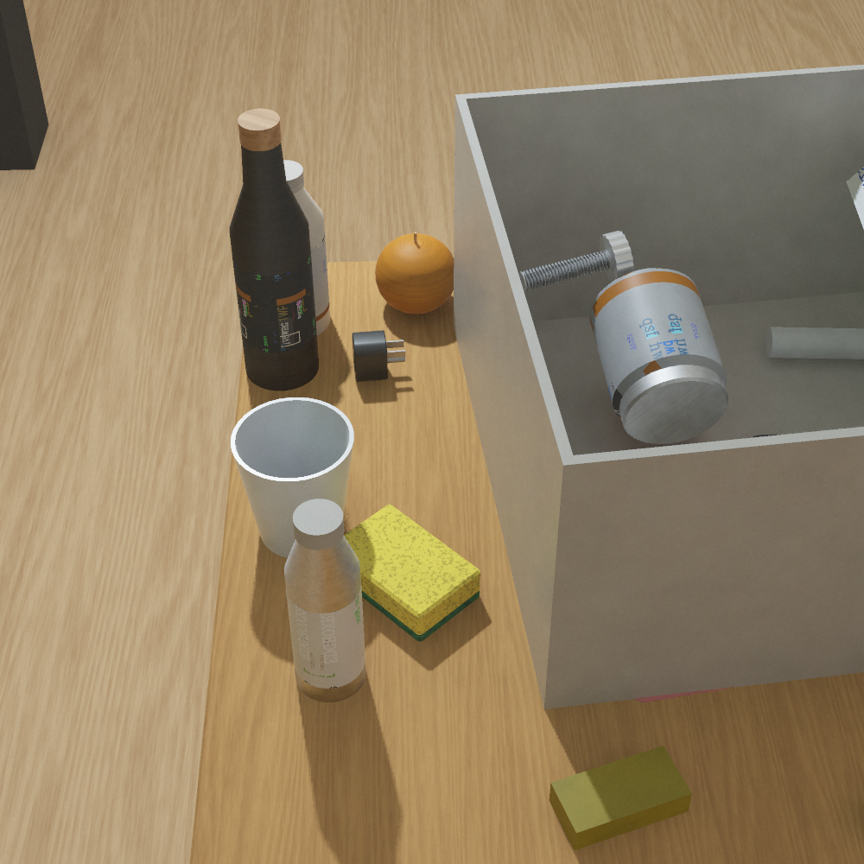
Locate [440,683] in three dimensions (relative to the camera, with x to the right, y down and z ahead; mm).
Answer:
(5, 166, 965)

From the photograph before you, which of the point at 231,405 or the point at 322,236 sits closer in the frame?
the point at 322,236

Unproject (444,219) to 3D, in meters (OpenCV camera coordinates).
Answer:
(0.025, -0.431, 2.981)

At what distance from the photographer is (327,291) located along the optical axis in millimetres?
1224

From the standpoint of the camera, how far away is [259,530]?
41.20 inches

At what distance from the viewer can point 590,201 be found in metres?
1.165

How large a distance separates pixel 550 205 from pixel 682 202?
0.108 meters

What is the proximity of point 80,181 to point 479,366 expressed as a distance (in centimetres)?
218.7

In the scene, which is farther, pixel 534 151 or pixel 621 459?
pixel 534 151

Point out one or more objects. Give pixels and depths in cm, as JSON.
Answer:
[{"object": "jar", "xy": [658, 356], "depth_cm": 103.7}, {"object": "block", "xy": [619, 797], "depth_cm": 87.9}]

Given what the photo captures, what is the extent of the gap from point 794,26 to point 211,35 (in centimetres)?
142.0

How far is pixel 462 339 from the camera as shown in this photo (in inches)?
46.73

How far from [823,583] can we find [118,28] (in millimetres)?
3065

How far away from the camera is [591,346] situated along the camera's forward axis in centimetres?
121.5

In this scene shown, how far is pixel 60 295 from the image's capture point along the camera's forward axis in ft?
9.196

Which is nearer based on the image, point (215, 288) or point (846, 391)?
point (846, 391)

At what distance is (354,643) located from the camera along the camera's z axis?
0.927 m

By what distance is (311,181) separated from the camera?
121.58 inches
